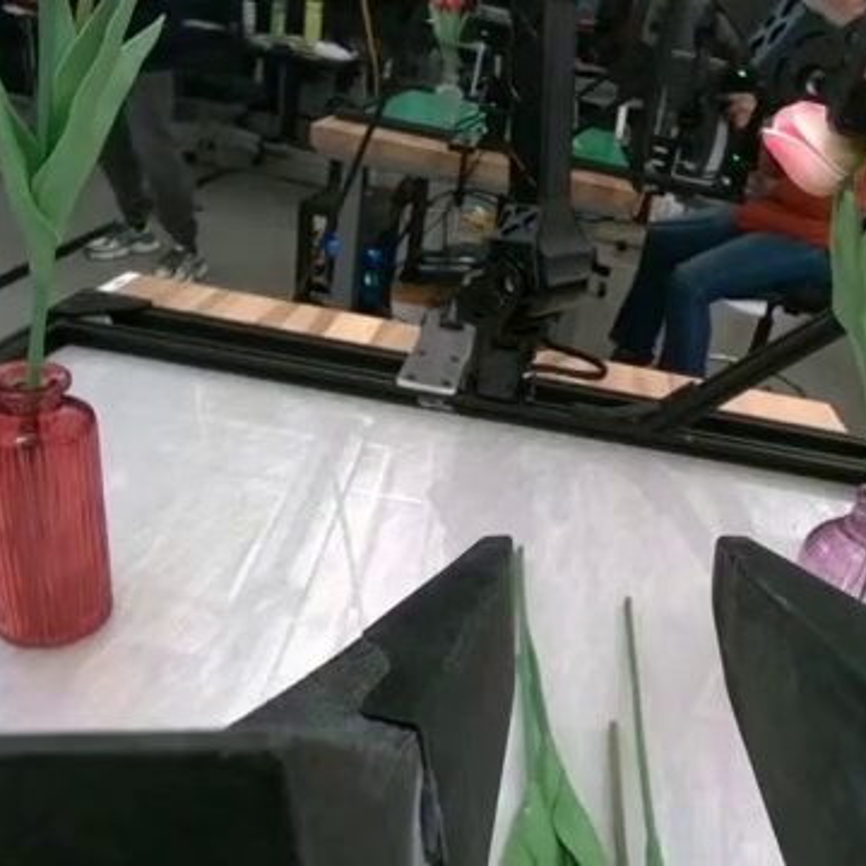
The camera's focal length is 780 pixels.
Input: To approach the purple vase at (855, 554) from its side facing toward the gripper, should you come in from the left or right, in the camera's view?
(A) left
(B) right
Output: A
Input: If the goal is to get the purple vase farther from the photo's vertical midline, should I tap its left or right side?
(A) right
(B) left
Output: B
